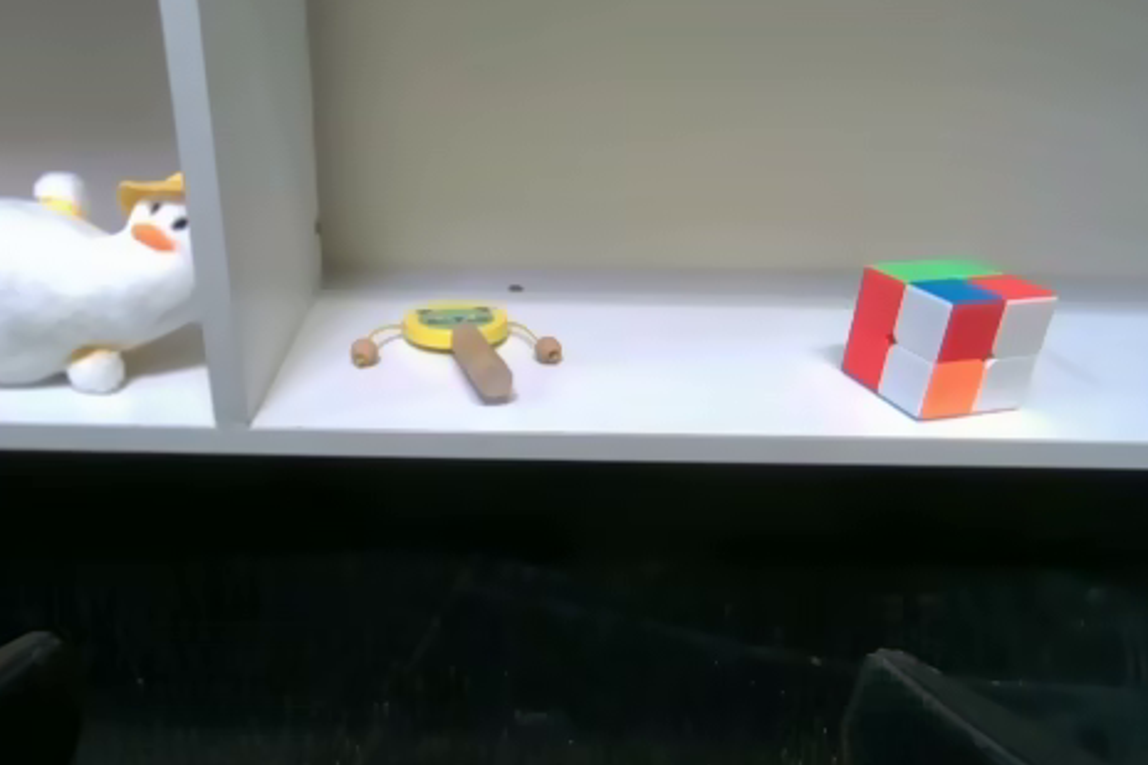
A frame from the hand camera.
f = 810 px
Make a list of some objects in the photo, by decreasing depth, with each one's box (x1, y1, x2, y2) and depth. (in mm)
yellow rattle drum: [351, 302, 562, 404]; 373 mm
colorful puzzle cube: [844, 260, 1056, 418]; 306 mm

